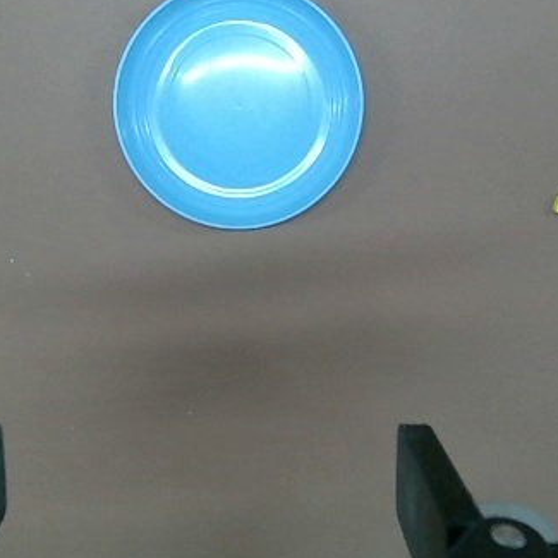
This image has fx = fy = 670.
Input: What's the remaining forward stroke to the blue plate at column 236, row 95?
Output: 387 millimetres.
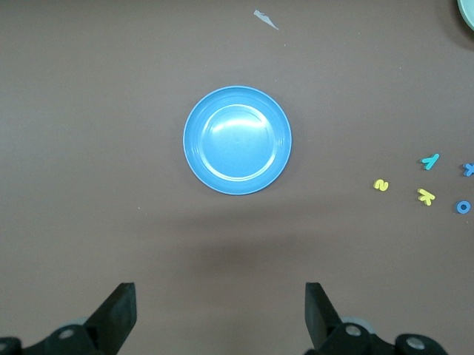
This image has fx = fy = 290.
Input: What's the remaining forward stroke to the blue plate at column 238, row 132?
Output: 385 millimetres.
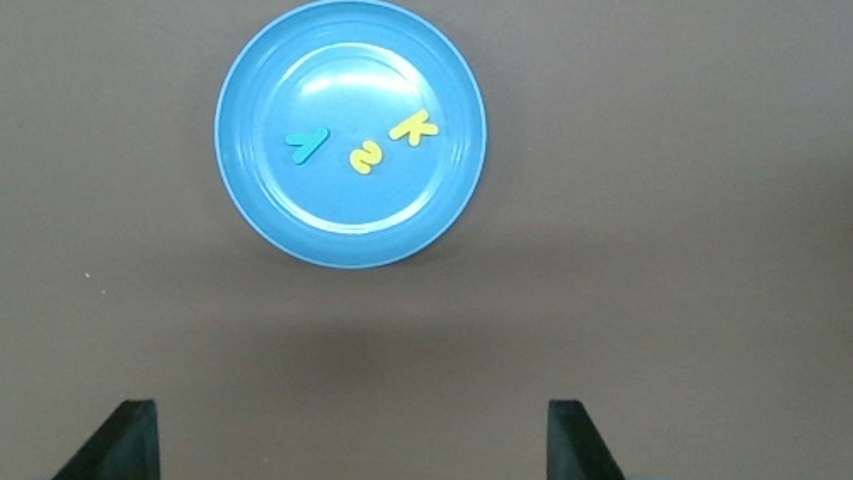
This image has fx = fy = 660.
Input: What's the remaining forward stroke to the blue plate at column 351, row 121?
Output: 339 millimetres.
